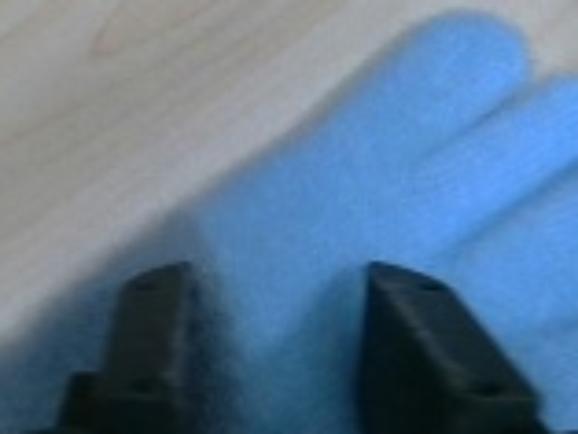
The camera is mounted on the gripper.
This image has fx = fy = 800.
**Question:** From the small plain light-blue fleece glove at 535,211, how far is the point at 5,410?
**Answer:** The distance is about 8.6 centimetres.

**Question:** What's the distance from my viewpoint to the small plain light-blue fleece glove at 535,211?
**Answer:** 12.8 centimetres.

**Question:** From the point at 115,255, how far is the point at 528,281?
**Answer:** About 6.0 centimetres apart.

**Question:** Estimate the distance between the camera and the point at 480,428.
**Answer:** Estimated at 7.3 centimetres.

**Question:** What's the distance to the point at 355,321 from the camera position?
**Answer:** The point at 355,321 sits about 10.4 centimetres away.

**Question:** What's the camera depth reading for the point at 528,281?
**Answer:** The point at 528,281 sits about 10.9 centimetres away.

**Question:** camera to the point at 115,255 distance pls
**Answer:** 12.2 centimetres, roughly.

